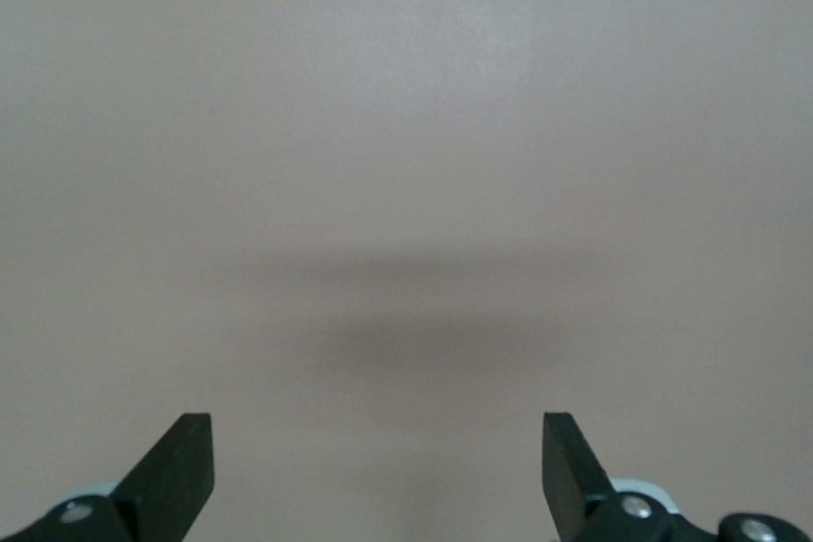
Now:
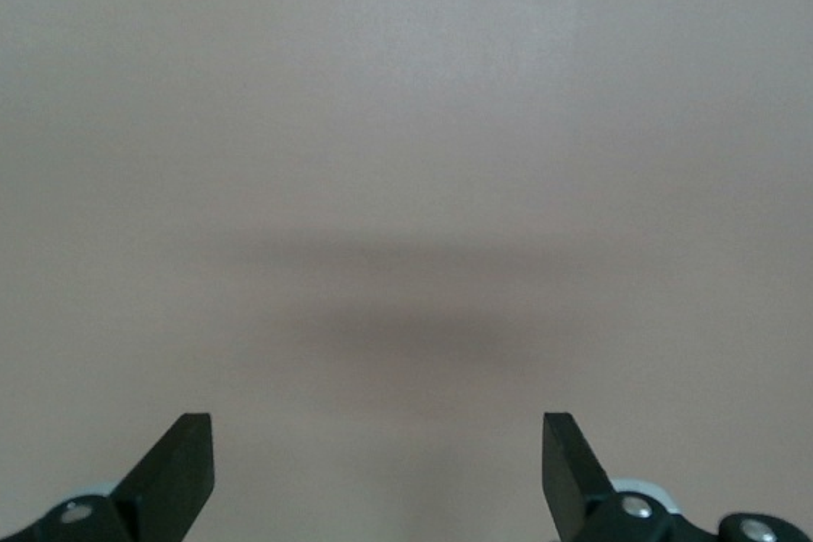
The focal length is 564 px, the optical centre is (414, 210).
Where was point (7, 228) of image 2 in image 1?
out of view
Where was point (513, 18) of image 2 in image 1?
[469, 28]
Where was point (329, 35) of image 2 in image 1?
[293, 57]
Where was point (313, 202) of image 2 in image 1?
[289, 219]
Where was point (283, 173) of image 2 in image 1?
[258, 192]
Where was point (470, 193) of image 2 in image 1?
[439, 201]
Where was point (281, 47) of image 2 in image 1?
[248, 71]
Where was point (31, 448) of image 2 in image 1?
[34, 473]
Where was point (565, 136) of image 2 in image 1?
[528, 140]
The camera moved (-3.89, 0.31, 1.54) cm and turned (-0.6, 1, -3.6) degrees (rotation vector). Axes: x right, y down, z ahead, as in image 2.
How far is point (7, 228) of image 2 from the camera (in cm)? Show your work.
Same point in image 1: out of view, so can't triangulate
Depth by eye ≈ 58.8 cm
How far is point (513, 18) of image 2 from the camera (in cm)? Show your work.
Same point in image 1: (469, 28)
Lens distortion: small
With the camera's turn undone = (469, 28) rotated by (0.6, -1, 3.6) degrees = (471, 25)
Disparity in x = 471 − 513 = -42 px
Pixels from centre = 471 − 414 = 57 px
Depth = (focal length × move right − pixels from centre × move ahead) / disparity = (564 × (-3.89) − 57 × 1.54) / (-42) = (-2193.96 − 87.78) / (-42) = -2281.74 / (-42) = 54.3 cm
